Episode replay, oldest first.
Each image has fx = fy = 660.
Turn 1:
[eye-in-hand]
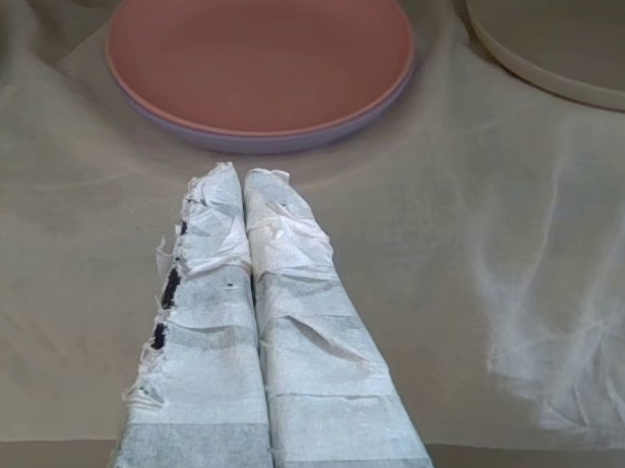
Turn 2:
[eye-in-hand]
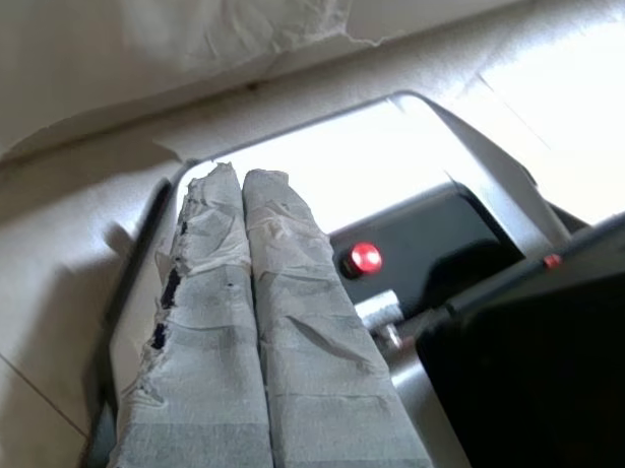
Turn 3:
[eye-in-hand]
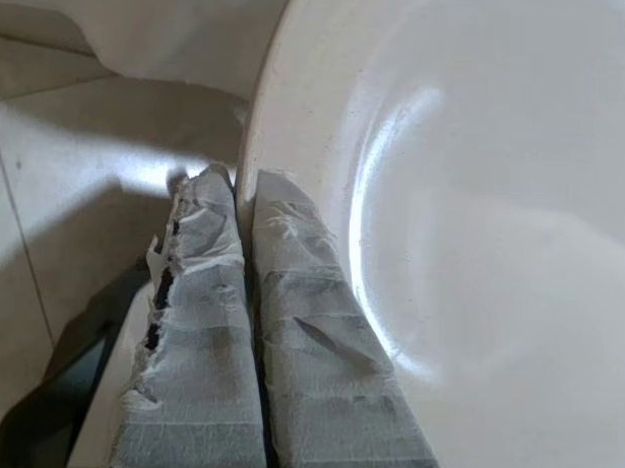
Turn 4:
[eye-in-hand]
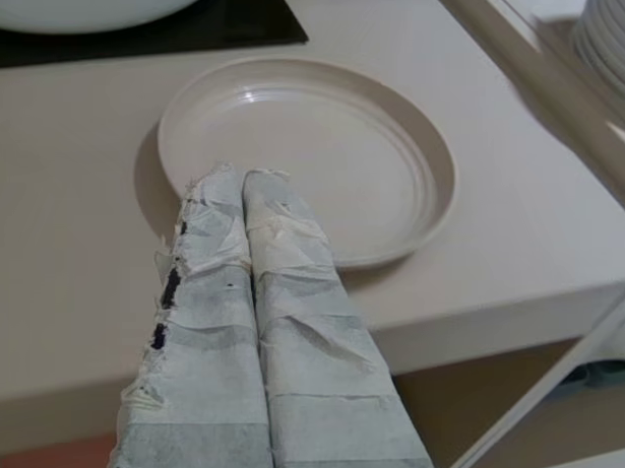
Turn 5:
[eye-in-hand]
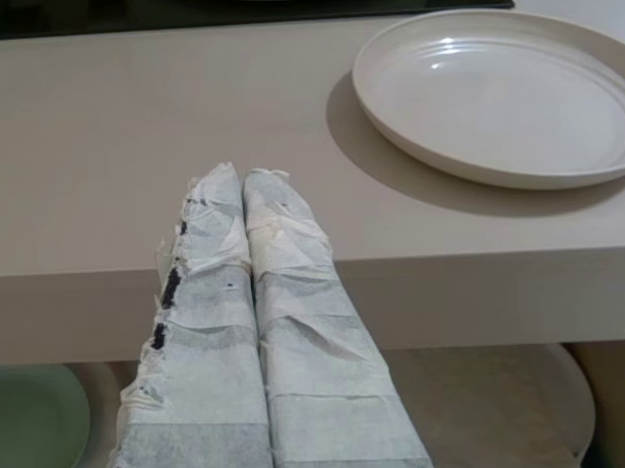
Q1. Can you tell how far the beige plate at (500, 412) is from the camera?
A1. Somewhere near 31.2 in.

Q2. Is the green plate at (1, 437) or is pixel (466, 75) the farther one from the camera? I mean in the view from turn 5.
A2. The green plate at (1, 437) lies farther out.

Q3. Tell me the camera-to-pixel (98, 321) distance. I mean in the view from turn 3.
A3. It's roughly 19.5 in from the lens.

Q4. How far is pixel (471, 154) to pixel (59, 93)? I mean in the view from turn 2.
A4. It comes to 15.0 in.

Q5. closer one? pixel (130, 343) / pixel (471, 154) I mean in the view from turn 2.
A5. Should be pixel (130, 343).

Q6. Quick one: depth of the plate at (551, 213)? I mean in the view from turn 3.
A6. 7.3 in, roughly.

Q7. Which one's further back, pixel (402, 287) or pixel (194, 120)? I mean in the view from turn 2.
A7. Pixel (194, 120), by depth.

